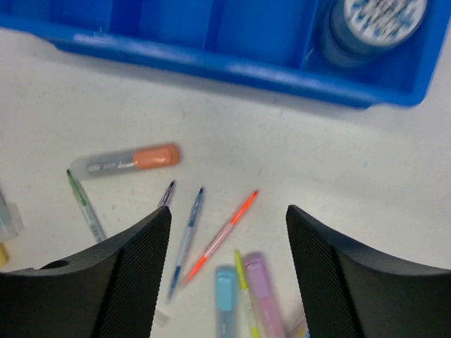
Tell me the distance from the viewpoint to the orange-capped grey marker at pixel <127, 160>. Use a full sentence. The range from the camera to the orange-capped grey marker at pixel <127, 160> is 29 centimetres.
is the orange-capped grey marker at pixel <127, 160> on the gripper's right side no
